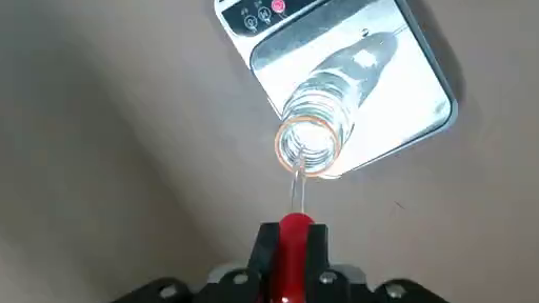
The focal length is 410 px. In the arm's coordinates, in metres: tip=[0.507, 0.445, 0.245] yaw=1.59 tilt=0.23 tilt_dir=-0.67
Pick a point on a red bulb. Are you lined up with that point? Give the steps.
Red bulb: at (290, 264)
Where the gripper would land: (330, 137)
Gap right in the image ~ 0.003 m
Gap up in the image ~ 0.010 m (measured parallel to the ground, though from here the point appears below the landing spot)
Image right, in the arm's axes = (cos(yaw), sin(yaw)) = (cos(1.59), sin(1.59)) = (-0.019, 1.000)
Image up, in the arm's axes = (-sin(yaw), cos(yaw)) = (-1.000, -0.019)
Move = gap right * image right + gap up * image up = 0.003 * (-0.019, 1.000) + 0.010 * (-1.000, -0.019) = (-0.010, 0.003) m
Target = tip + move = (0.507, 0.445) + (-0.010, 0.003) = (0.497, 0.448) m
Distance to move = sqrt((-0.010)**2 + 0.003**2) = 0.010 m
Lined up (within 0.02 m)? 0.010 < 0.02, so yes
